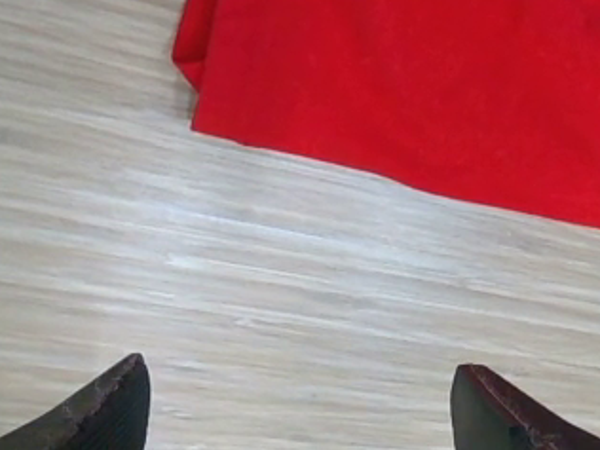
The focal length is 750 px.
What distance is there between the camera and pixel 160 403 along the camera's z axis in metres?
0.305

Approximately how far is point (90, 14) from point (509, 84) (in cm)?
15.6

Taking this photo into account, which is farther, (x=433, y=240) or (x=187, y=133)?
(x=433, y=240)

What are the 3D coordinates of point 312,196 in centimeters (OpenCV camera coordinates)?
(0.5, -1.1, 28.9)

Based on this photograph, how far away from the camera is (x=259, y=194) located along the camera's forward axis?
28.4 cm

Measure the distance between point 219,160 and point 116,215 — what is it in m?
0.042

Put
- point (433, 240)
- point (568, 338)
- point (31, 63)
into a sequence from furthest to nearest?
point (568, 338) > point (433, 240) > point (31, 63)

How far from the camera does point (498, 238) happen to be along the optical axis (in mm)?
314

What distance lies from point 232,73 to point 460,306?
14.1cm

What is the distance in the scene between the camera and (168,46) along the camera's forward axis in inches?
10.18

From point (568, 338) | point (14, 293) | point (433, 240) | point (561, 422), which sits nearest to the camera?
point (561, 422)

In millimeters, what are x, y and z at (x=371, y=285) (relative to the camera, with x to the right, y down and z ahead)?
(30, 25, 308)

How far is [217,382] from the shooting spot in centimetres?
30.8

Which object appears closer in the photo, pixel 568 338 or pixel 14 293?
pixel 14 293

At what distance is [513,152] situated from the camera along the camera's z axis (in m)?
0.301

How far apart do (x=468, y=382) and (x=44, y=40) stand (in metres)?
0.185

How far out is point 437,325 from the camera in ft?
1.058

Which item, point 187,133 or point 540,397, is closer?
point 187,133

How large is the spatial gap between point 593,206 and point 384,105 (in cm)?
10.8

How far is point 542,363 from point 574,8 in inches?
6.23

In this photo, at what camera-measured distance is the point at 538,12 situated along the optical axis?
284mm

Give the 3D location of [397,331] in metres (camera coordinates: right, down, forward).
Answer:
(0.042, 0.046, 0.319)

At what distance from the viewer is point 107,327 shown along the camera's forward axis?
28.8 cm
